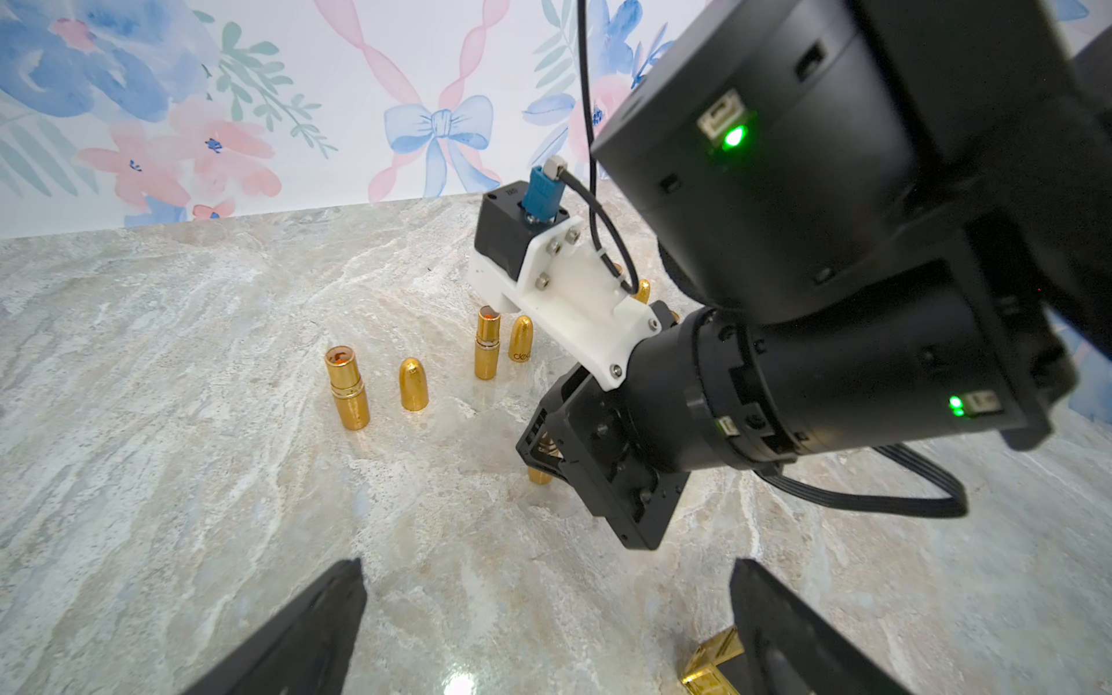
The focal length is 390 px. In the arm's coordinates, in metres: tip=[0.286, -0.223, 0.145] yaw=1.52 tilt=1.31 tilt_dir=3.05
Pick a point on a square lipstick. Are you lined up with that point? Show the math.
Square lipstick: at (713, 662)
Where the gripper would land if lowered straight down: (505, 691)
Offset right in the picture ≈ 0.093 m
Offset up in the picture ≈ 0.007 m
Picture right, in the arm's axes = (cos(yaw), sin(yaw)) = (cos(1.52), sin(1.52)) = (0.051, 0.999)
Picture up, in the arm's axes = (-sin(yaw), cos(yaw)) = (-0.999, 0.051)
Move = offset right · picture right + offset up · picture up = 0.093 · (0.051, 0.999) + 0.007 · (-0.999, 0.051) = (-0.002, 0.093) m
Goal = tip + move = (0.286, -0.223) + (-0.002, 0.093) = (0.284, -0.130) m
Length of the move = √((-0.002)² + 0.093²) = 0.093 m
Lined up (within 0.02 m)? 0.093 ≥ 0.02, so no
